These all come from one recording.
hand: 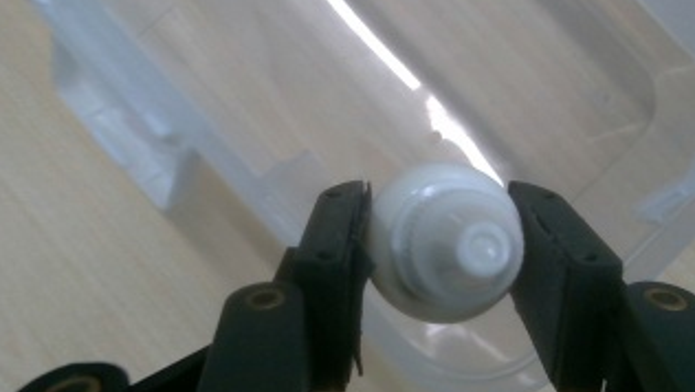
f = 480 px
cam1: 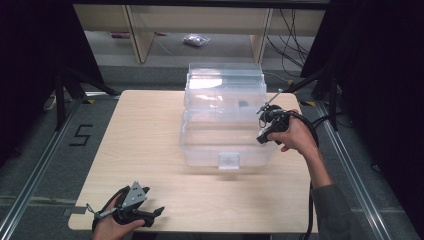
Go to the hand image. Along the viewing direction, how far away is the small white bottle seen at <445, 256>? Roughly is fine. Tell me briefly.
Its depth is about 78 millimeters.
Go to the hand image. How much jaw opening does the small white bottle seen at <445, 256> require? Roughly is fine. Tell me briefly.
About 28 millimeters, judging by the image.
